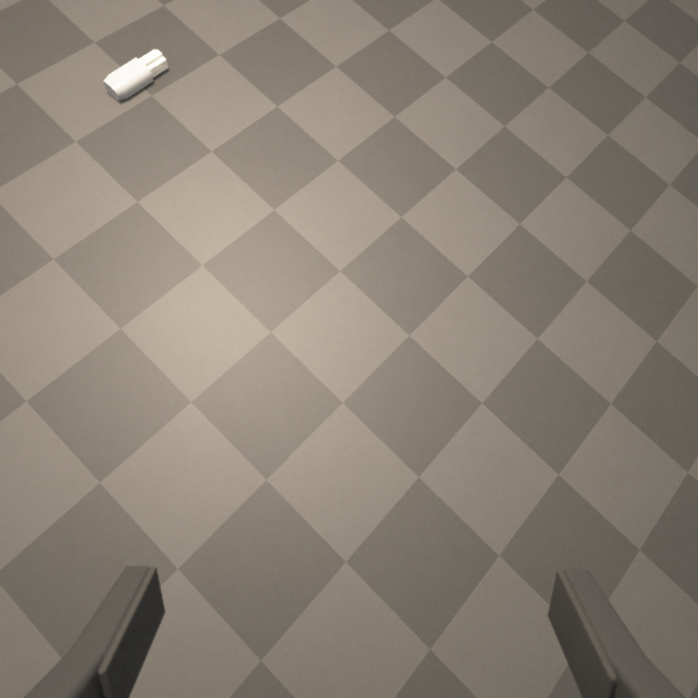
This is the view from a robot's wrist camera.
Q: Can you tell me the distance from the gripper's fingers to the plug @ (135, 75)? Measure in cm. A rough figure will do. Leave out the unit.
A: 34
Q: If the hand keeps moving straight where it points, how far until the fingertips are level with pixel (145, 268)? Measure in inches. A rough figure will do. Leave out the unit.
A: 8
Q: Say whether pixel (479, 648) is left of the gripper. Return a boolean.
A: False
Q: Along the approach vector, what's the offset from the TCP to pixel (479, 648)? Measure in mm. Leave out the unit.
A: 84
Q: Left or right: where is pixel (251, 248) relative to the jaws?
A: left
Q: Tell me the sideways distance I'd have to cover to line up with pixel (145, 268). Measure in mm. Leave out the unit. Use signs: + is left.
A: 127
